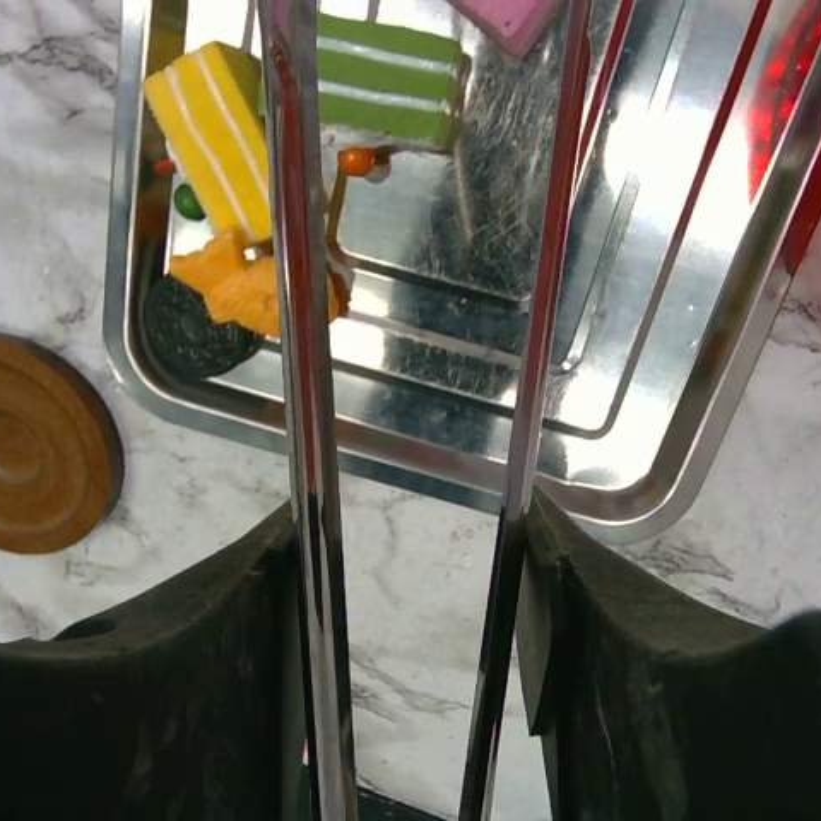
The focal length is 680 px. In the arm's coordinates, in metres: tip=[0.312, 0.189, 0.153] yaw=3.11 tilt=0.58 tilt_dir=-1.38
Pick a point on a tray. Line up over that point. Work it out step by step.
Tray: pixel (440, 238)
Where the gripper would land: (473, 354)
Gap right in the picture ≈ -0.013 m
Gap up in the picture ≈ 0.046 m
Picture right, in the arm's axes = (cos(yaw), sin(yaw)) = (cos(3.11), sin(3.11)) = (-1.000, 0.032)
Picture up, in the arm's axes = (-sin(yaw), cos(yaw)) = (-0.032, -1.000)
Move = gap right × picture right + gap up × picture up = -0.013 × (-1.000, 0.032) + 0.046 × (-0.032, -1.000) = (0.012, -0.046) m
New position = tip + move = (0.312, 0.189) + (0.012, -0.046) = (0.324, 0.143) m
Distance to move = √(0.012² + (-0.046)²) = 0.048 m
Lined up to begin with (within 0.02 m)? 0.048 ≥ 0.02, so no
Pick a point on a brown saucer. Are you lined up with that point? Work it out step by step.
Brown saucer: pixel (11, 448)
Where the gripper would land: (473, 354)
Gap right in the picture ≈ -0.219 m
Gap up in the picture ≈ -0.051 m
Picture right, in the arm's axes = (cos(yaw), sin(yaw)) = (cos(3.11), sin(3.11)) = (-1.000, 0.032)
Picture up, in the arm's axes = (-sin(yaw), cos(yaw)) = (-0.032, -1.000)
Move = gap right × picture right + gap up × picture up = -0.219 × (-1.000, 0.032) + (-0.051) × (-0.032, -1.000) = (0.221, 0.044) m
New position = tip + move = (0.312, 0.189) + (0.221, 0.044) = (0.533, 0.233) m
Distance to move = √(0.221² + 0.044²) = 0.225 m
Lined up (within 0.02 m)? 0.225 ≥ 0.02, so no
